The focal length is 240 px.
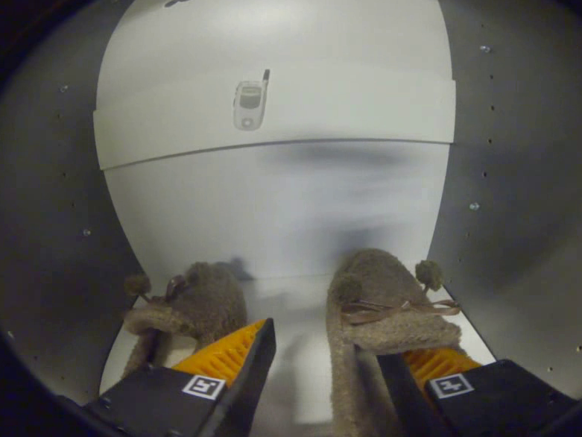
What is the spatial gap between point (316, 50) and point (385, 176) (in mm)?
142

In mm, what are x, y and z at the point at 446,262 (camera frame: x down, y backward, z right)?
(49, -201, 151)

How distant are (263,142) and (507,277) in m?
0.22

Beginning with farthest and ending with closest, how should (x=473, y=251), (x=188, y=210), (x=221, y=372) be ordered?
(x=188, y=210) > (x=473, y=251) > (x=221, y=372)

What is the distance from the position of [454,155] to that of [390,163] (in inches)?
2.49

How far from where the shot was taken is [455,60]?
13.5 cm

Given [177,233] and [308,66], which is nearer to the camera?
[308,66]

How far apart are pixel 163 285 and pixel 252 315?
0.436 feet

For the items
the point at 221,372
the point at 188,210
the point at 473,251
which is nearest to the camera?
the point at 221,372

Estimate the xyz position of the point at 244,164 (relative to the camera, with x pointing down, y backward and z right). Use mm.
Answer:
(-52, -199, -41)

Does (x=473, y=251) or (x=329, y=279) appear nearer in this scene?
(x=473, y=251)

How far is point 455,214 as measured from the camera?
0.19m

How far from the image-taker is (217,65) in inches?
6.18

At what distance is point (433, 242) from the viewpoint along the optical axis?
0.754 feet

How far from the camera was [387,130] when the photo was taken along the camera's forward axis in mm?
183

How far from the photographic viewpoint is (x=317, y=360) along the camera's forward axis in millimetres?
156

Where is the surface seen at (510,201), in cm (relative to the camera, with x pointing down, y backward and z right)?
(-1.5, -11.6, 14.6)

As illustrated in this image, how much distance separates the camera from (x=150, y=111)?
0.17 meters

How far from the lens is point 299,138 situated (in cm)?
18.9

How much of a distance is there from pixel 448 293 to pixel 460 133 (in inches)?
7.04

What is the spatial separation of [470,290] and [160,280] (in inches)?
13.15

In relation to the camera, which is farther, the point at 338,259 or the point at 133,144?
the point at 338,259

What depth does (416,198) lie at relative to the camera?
0.697ft
